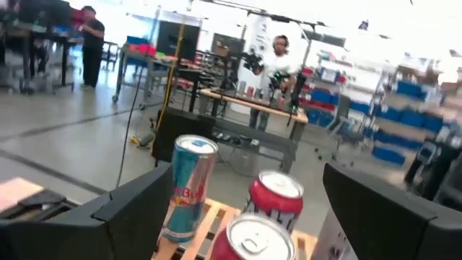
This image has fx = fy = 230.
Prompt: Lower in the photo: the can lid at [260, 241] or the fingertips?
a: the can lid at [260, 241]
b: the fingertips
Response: a

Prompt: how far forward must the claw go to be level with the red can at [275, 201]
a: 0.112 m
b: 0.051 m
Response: a

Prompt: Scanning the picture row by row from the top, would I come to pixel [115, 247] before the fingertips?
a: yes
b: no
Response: b

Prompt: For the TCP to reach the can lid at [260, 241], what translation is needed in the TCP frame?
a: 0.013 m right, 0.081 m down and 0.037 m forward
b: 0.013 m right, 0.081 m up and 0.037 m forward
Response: a

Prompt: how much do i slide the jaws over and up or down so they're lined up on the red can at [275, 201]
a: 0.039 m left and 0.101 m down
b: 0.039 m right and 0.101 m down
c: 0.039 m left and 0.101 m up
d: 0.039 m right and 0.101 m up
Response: b

